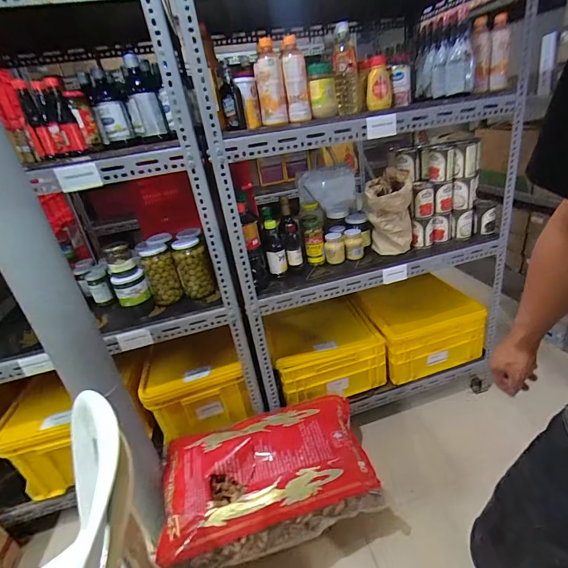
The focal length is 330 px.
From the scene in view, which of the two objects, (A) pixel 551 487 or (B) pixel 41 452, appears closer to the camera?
(A) pixel 551 487

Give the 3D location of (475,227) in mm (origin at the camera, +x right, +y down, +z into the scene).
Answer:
(691, -205, 1142)

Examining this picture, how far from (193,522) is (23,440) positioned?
1.940 ft

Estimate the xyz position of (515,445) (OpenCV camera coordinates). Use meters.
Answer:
(0.836, 0.578, 1.180)

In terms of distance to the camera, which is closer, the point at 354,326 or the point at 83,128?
the point at 83,128

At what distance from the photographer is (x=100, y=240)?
2.415 metres

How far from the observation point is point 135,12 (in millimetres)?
772

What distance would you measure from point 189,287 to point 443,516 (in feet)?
3.582

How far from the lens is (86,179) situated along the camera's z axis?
80.8 cm

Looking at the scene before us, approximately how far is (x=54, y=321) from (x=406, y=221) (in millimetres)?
1045

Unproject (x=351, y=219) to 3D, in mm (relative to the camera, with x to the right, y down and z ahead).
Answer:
(246, -235, 1180)

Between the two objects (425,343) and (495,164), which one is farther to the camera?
(495,164)

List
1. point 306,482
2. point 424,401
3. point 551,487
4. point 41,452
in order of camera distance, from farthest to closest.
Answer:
1. point 424,401
2. point 41,452
3. point 306,482
4. point 551,487

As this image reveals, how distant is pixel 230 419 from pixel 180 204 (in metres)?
1.012

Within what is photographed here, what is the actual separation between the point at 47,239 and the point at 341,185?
3.130ft

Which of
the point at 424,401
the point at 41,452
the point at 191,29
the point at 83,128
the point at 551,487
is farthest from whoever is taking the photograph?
the point at 424,401

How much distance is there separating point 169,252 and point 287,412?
0.653 metres

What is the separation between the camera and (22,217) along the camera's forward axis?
73.5 centimetres

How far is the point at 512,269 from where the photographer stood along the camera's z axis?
184.3 centimetres

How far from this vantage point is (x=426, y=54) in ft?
3.116

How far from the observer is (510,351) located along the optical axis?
1.745ft

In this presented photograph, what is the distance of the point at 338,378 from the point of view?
1272mm

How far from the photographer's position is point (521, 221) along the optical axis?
5.470ft
